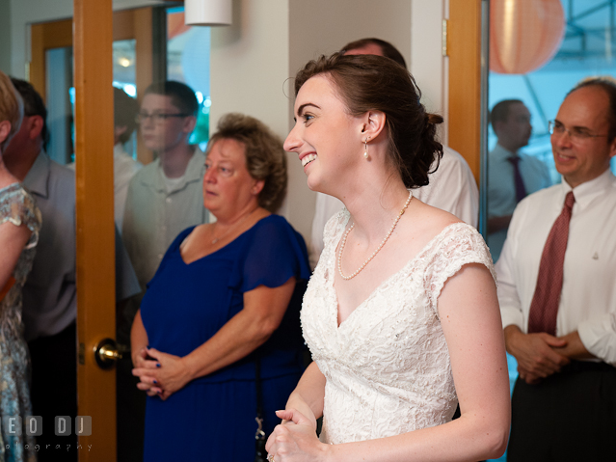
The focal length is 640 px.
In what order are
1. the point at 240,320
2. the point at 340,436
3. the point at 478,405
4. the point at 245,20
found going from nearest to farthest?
the point at 478,405 < the point at 340,436 < the point at 240,320 < the point at 245,20

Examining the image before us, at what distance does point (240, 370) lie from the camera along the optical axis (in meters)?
2.16

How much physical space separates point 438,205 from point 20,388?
1.51 meters

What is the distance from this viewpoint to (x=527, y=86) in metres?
2.52

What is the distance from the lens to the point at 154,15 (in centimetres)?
254

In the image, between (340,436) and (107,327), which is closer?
(340,436)

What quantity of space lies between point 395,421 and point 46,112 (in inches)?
65.8

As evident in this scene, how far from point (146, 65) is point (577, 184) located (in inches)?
67.4

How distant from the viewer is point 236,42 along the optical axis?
8.31ft

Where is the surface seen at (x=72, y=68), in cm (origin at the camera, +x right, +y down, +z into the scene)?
(-82, -57, 225)

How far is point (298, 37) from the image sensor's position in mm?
2394

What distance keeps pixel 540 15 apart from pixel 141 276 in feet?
6.19

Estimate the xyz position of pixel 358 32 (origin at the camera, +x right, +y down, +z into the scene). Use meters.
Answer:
(0.21, -0.84, 2.67)

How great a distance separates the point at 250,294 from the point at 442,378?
3.17 ft

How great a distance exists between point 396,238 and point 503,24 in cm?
164

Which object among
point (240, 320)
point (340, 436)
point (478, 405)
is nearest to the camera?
point (478, 405)

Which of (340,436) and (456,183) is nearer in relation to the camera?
(340,436)

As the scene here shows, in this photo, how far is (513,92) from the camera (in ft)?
8.43

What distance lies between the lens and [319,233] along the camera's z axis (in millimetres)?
2406

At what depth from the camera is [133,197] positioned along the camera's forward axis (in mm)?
2488

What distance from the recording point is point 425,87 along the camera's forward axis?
109 inches

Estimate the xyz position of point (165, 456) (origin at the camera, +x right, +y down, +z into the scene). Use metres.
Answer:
(-0.48, 0.75, 2.14)

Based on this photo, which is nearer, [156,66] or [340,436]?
[340,436]
